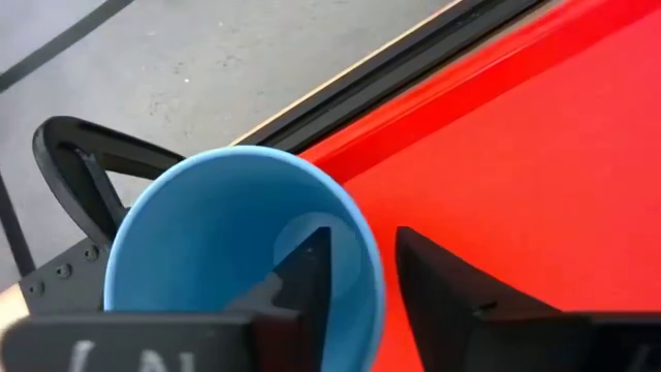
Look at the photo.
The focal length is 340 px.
Prompt: Depth reading at the spot at pixel (305, 328)?
Response: Its depth is about 6.3 cm.

Prompt: At which pixel can you see the cup, and how far away, in centimeters? (Use "null" if it's out of view.)
Response: (243, 248), 14.3 cm

